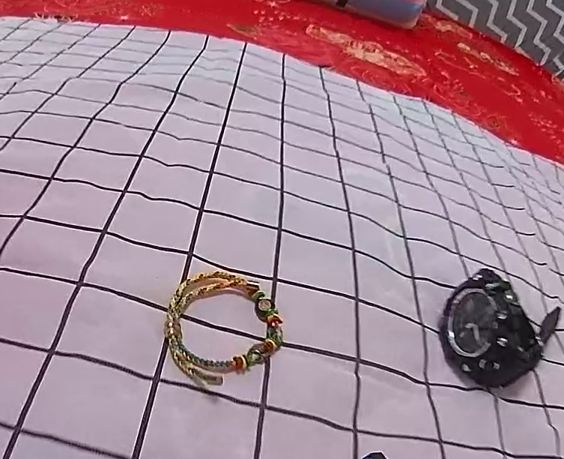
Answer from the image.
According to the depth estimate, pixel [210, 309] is 21.8 cm from the camera.
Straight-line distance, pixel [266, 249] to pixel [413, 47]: 84.3 cm.
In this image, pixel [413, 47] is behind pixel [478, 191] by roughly 49.1 cm.
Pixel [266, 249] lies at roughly 26.2 cm from the camera.
